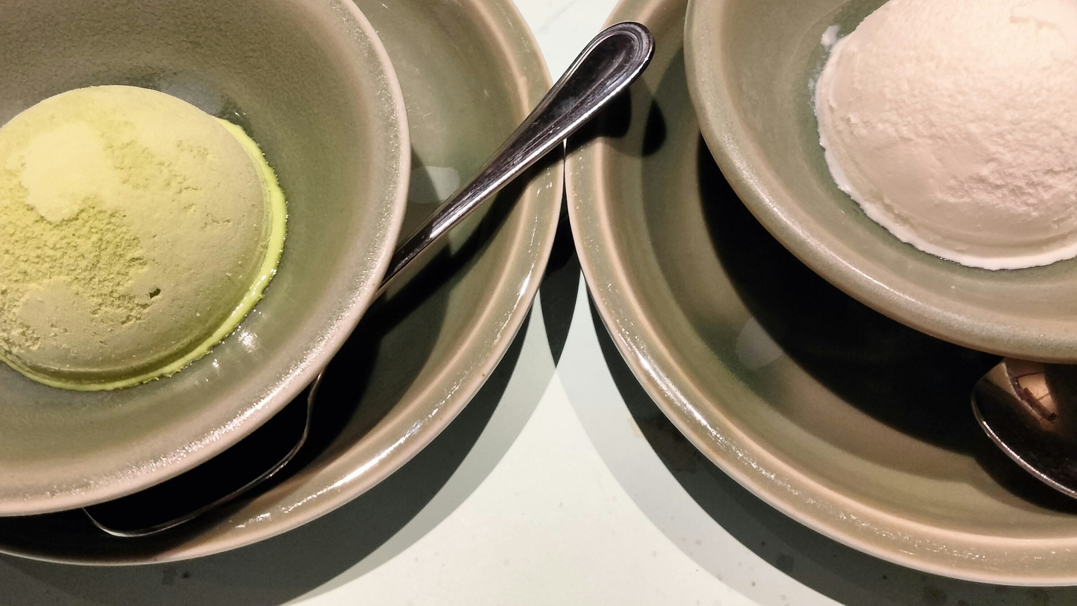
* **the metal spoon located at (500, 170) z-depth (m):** 0.179
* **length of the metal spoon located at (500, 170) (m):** 0.133
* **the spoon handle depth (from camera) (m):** 0.182
